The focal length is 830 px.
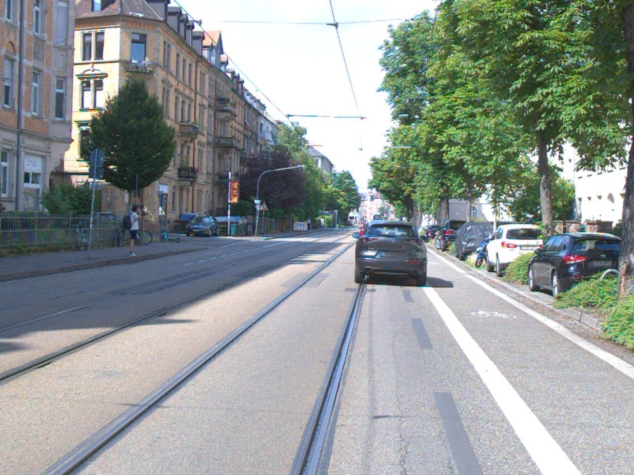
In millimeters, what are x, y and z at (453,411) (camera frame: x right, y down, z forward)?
(1112, 1344, 6711)

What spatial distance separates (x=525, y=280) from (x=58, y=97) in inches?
1189

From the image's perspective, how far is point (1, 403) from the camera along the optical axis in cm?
681

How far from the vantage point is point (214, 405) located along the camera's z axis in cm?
675

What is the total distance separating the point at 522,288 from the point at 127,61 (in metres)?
48.1

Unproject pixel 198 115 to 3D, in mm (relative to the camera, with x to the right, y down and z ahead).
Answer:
(-11115, -10942, 78332)

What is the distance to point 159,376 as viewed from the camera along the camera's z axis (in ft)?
26.0

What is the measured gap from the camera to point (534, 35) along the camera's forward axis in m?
20.8

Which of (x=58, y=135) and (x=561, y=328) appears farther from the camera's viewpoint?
(x=58, y=135)

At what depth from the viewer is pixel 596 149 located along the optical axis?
68.4 ft

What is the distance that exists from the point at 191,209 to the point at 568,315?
64.0 meters

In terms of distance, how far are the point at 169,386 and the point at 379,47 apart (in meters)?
49.9

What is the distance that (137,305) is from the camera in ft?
46.0

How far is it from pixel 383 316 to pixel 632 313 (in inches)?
149

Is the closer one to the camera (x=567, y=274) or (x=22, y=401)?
(x=22, y=401)

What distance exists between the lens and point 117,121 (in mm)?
48074

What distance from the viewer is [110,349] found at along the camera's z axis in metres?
9.50

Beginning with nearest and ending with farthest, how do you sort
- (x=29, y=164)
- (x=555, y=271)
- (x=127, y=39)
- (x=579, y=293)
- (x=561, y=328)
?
(x=561, y=328) → (x=579, y=293) → (x=555, y=271) → (x=29, y=164) → (x=127, y=39)

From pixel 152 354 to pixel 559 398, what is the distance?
14.3 feet

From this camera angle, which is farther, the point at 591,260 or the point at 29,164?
the point at 29,164

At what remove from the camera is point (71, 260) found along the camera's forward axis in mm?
26324

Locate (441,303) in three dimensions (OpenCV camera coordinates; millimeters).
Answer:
(2390, 1203, 15797)

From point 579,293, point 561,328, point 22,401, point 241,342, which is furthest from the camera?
point 579,293
